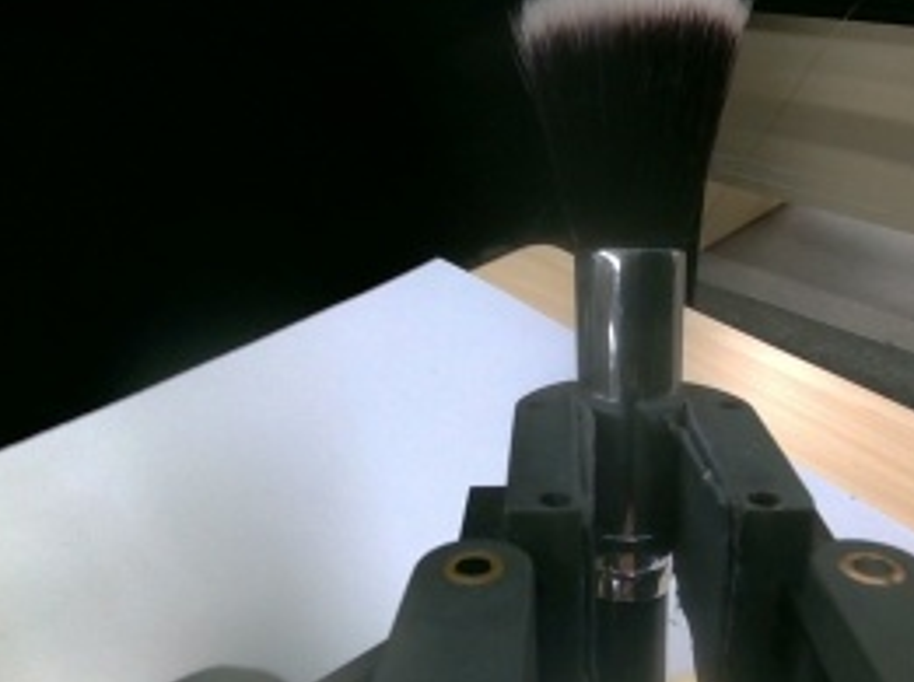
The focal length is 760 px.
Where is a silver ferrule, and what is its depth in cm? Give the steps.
Pixel: (628, 278)
Edges: (630, 250), (630, 403)
Size in pixels = 403 − 250 = 153 px
True size ≈ 1.7 cm
Depth = focal length × true size ÷ size in pixels = 760 × 1.7 ÷ 153 = 8.4 cm
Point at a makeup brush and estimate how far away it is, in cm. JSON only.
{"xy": [625, 43], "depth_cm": 7.7}
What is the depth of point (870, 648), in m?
0.059
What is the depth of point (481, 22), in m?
0.917
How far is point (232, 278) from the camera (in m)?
0.828
